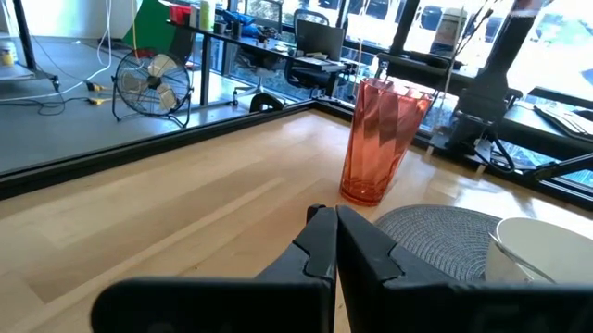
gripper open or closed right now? looks closed
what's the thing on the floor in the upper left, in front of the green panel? a black floor fan
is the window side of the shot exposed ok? no, it's blown out
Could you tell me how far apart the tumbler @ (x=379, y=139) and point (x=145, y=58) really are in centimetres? 325 cm
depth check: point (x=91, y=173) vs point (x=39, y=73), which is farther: point (x=39, y=73)
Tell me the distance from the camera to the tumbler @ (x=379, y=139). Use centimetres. 38 cm
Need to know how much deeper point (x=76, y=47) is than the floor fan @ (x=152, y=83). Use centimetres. 161 cm
